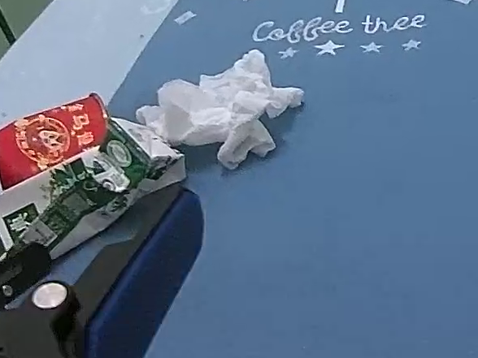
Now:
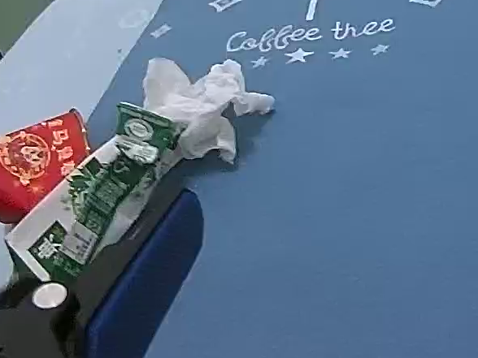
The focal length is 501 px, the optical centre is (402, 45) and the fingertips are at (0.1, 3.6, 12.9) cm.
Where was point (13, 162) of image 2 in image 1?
[31, 146]
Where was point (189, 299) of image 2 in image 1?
[195, 296]
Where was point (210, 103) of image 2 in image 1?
[235, 94]
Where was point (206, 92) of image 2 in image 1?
[231, 82]
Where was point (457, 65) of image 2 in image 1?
out of view
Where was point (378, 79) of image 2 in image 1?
[406, 75]
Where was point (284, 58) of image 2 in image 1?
[314, 50]
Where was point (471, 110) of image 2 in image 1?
out of view
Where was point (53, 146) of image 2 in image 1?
[72, 131]
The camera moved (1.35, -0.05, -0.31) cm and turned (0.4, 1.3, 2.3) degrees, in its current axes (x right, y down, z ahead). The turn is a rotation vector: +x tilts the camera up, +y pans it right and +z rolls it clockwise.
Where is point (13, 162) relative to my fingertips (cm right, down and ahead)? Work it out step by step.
Match in image 1: (31, 146)
Lens distortion: too large to triangulate
Depth by eye ≈ 23.4 cm
Right of the camera ≈ -24.1 cm
Down from the camera ≈ 7.3 cm
Offset = (right, down, depth) − fingertips = (-24.1, 7.3, 23.4) − (0.1, 3.6, 12.9) = (-24.2, 3.7, 10.5) cm
Would closing now pinch that exact spot? no
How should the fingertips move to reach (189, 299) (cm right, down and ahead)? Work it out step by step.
Match in image 1: (195, 296)
Lens distortion: too large to triangulate
Depth by eye ≈ 19.8 cm
Right of the camera ≈ -10.0 cm
Down from the camera ≈ 11.9 cm
Offset = (right, down, depth) − fingertips = (-10.0, 11.9, 19.8) − (0.1, 3.6, 12.9) = (-10.1, 8.3, 6.9) cm
Would closing now pinch that exact spot? no
